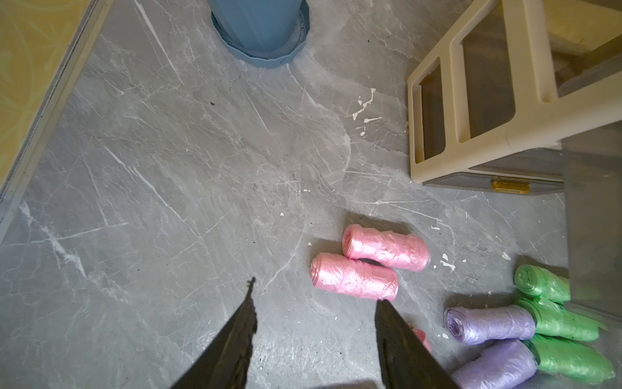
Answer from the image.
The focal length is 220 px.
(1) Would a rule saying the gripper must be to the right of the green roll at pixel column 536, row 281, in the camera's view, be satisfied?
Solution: No.
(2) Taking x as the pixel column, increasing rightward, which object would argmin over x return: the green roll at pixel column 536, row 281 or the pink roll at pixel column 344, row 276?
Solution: The pink roll.
